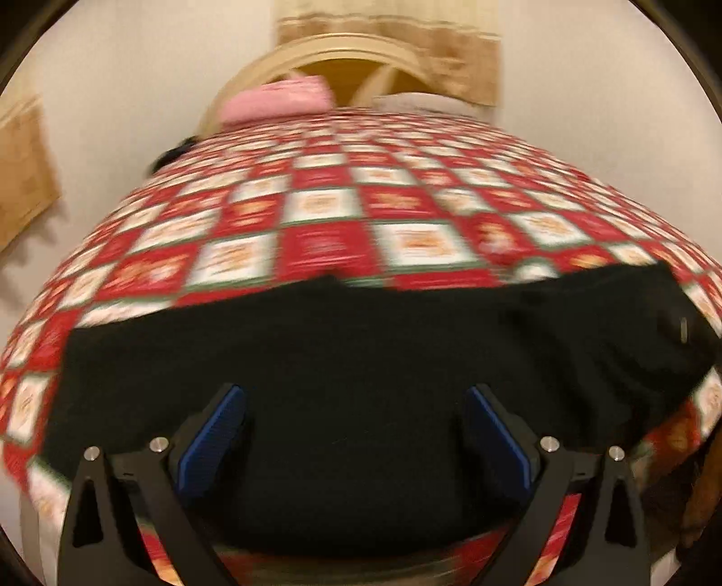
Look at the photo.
Depth reading at the point at (284, 145), in cm? Round it.
about 63 cm
Of the point at (460, 392) and the point at (270, 280), which one is farther from the camera?
the point at (270, 280)
How much distance separates the camera from the point at (169, 242), in cm? Round it.
about 29 cm
What's the straight distance from the point at (302, 344) over to the point at (270, 280), in cm? Round it.
about 9 cm
Which one is more distant from the lens: the point at (337, 200) or the point at (433, 103)?
the point at (433, 103)
Please report the distance between the lens and the point at (302, 344). Report lengths in cm. Round it.
about 15 cm
How far apart are the point at (284, 145) and the point at (169, 242) in real space, point to point, in cm? Round it.
about 49 cm
